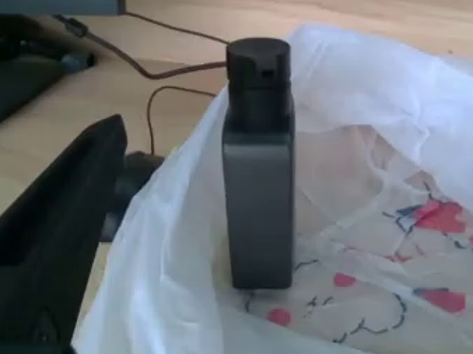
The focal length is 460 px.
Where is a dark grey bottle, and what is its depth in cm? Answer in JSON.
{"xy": [258, 182], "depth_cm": 23.3}
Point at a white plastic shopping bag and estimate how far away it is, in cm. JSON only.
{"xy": [428, 119], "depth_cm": 35.9}
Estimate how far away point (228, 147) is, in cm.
22.6
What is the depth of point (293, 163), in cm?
23.1
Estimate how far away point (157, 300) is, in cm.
19.8
